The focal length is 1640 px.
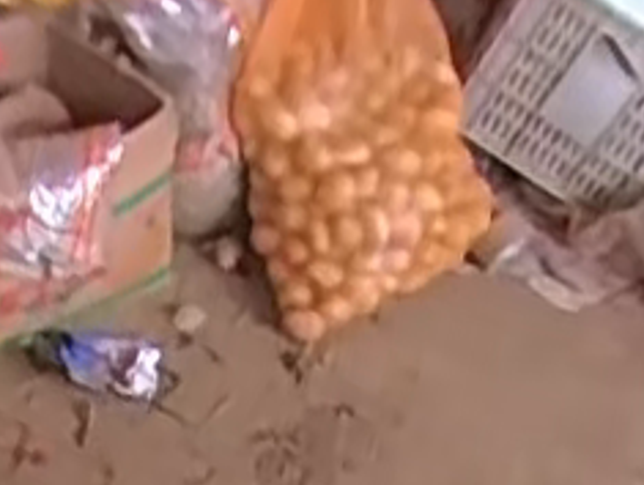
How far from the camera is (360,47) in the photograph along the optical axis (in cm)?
163.5

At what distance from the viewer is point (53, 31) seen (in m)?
1.787

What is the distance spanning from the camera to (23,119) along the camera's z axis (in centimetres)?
176.6

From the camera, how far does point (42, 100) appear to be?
5.783 ft

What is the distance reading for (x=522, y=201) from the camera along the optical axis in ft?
5.275

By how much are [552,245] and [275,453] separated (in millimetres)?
339

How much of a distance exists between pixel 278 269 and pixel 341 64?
0.714ft

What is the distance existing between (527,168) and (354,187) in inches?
6.71

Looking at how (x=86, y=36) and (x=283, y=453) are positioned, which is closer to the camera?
(x=283, y=453)

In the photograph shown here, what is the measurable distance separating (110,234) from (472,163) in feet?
1.198

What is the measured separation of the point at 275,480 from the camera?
158.5cm

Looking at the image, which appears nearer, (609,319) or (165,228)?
(609,319)

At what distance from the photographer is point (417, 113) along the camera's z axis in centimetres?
160.4

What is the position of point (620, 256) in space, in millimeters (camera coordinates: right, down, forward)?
(289, 13, 1582)

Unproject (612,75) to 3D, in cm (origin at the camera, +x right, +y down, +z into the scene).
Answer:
(25.7, -14.7, 145.9)

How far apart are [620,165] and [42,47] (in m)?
0.661

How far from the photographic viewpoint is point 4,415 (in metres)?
1.678

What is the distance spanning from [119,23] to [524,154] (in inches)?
17.56

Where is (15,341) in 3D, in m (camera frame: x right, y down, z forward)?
(-0.317, 0.102, 1.694)

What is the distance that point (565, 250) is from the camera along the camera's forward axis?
1.593 meters

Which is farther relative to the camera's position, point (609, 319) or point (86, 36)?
point (86, 36)
